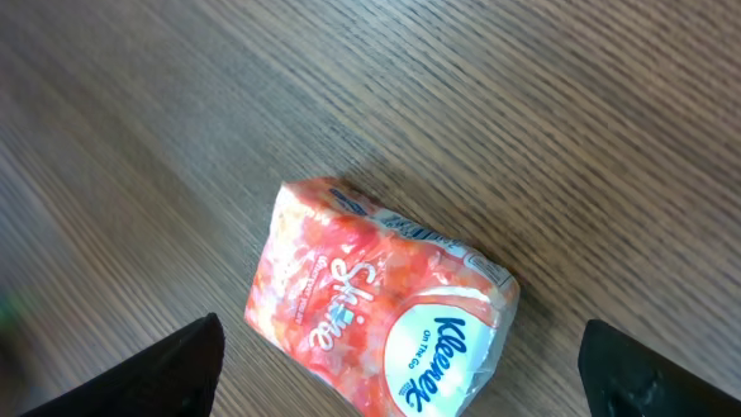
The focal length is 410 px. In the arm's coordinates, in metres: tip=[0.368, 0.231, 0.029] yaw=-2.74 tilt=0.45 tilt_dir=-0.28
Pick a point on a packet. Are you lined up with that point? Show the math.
Packet: at (384, 303)
Going straight down, the gripper lands at: (422, 309)
Error right in the picture ≈ -0.011 m
Error up in the picture ≈ 0.000 m
Picture right, in the arm's axes = (cos(yaw), sin(yaw)) = (cos(-2.74), sin(-2.74)) = (-0.920, -0.391)
Picture up, in the arm's axes = (-sin(yaw), cos(yaw)) = (0.391, -0.920)
Move = error right × picture right + error up × picture up = -0.011 × (-0.920, -0.391) + 0.000 × (0.391, -0.920) = (0.010, 0.004) m
New position = tip + move = (0.368, 0.231) + (0.010, 0.004) = (0.378, 0.235) m
Distance to move = √(0.010² + 0.004²) = 0.011 m
Lined up (within 0.02 m)? 0.011 < 0.02, so yes
